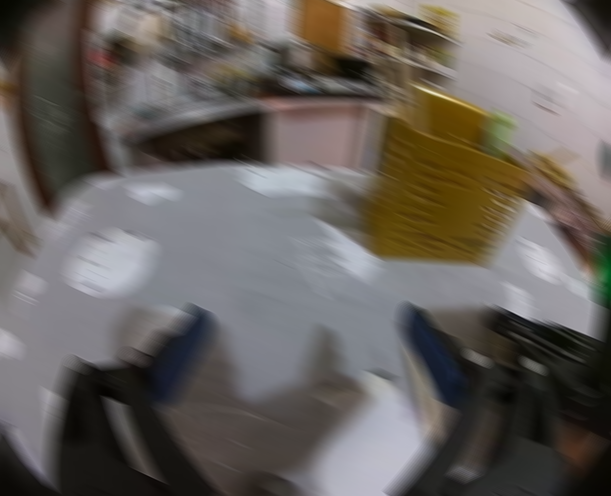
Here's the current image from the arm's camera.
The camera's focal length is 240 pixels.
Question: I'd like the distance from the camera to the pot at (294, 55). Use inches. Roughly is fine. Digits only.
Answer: 34

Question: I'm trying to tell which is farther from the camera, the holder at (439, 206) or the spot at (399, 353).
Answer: holder at (439, 206)

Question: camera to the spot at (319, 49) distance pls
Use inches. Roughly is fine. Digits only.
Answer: 34

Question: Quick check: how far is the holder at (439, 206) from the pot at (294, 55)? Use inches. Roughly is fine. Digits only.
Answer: 43

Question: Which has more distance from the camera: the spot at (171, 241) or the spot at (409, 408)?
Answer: spot at (171, 241)

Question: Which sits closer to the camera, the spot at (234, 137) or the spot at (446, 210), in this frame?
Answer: spot at (446, 210)

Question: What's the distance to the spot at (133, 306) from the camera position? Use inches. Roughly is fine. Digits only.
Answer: 6

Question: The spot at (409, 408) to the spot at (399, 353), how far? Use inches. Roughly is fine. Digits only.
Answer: 2

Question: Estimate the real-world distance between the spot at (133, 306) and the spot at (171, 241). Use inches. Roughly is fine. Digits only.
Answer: 3

